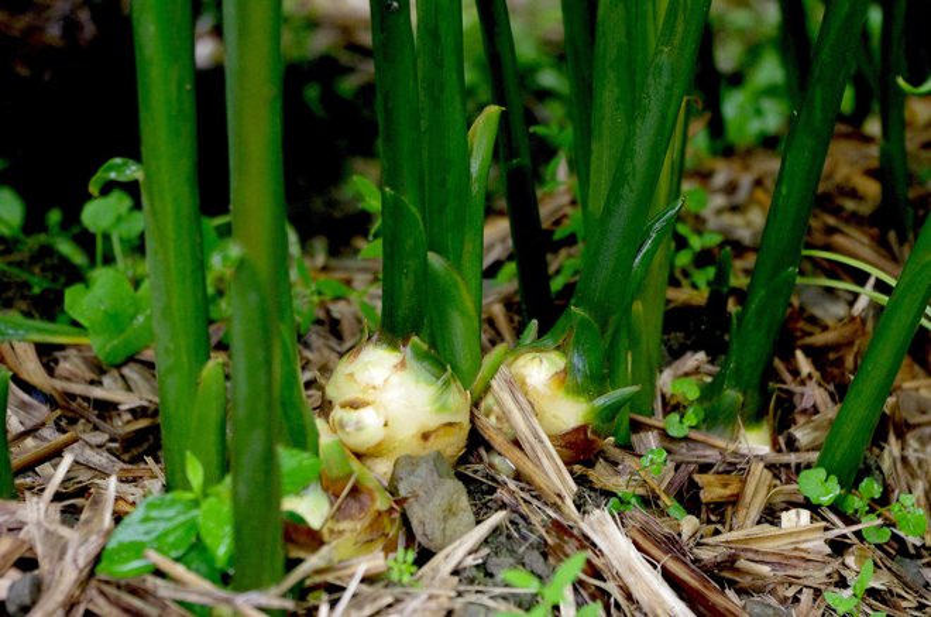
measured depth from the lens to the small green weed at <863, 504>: 0.419 metres
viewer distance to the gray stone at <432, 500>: 0.366 metres
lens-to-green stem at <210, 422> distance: 0.337 metres
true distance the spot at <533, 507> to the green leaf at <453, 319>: 0.053 metres
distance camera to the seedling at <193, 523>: 0.334 metres
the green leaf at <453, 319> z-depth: 0.383 metres
